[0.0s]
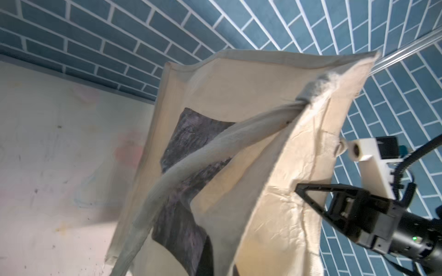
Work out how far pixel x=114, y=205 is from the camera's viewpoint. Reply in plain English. The distance between the lens and pixel x=114, y=205 is 38.0 cm.
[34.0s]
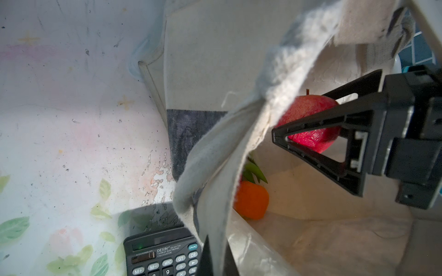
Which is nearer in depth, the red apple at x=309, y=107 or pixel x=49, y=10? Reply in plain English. Out of the red apple at x=309, y=107 and pixel x=49, y=10, closest to the camera is the red apple at x=309, y=107.
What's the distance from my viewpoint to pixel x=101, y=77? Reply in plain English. Along the camera's viewing axis, pixel x=101, y=77 is 24.5 cm out.
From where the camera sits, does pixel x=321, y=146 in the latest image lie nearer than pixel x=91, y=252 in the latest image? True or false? True
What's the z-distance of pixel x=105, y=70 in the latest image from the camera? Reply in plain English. From where the picture was taken, pixel x=105, y=70 in the latest image is about 24.7 cm away.
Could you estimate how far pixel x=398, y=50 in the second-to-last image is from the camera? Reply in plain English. The camera is separated from pixel x=398, y=50 in the second-to-last image by 59.4 cm.
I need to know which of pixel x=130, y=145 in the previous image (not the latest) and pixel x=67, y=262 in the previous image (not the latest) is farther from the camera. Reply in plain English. Depth comparison of pixel x=130, y=145 in the previous image (not the latest) and pixel x=67, y=262 in the previous image (not the latest): the farther is pixel x=130, y=145 in the previous image (not the latest).
